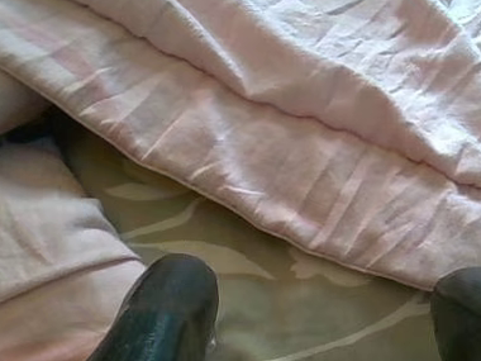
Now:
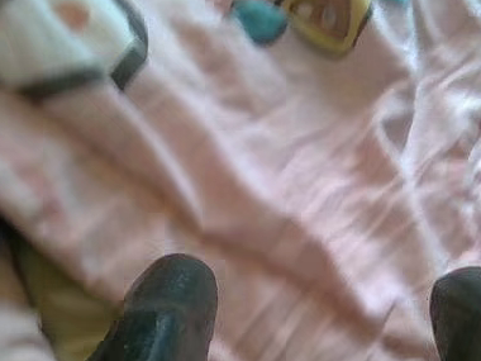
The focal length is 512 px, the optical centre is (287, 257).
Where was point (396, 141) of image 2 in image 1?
out of view
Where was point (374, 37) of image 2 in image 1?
out of view
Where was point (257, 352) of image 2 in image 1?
[325, 210]
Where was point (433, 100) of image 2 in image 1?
out of view
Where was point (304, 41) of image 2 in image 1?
out of view
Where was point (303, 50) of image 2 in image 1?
out of view
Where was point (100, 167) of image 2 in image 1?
[136, 48]
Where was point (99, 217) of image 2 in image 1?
[143, 94]
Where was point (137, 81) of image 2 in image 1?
out of view
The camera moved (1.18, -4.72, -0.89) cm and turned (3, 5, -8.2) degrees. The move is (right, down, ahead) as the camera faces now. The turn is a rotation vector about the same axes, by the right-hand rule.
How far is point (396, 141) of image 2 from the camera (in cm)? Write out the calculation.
Match in image 1: out of view, so can't triangulate
Depth by eye ≈ 28.8 cm
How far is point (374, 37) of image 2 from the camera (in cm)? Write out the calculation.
Match in image 1: out of view, so can't triangulate
Depth by eye ≈ 30.9 cm
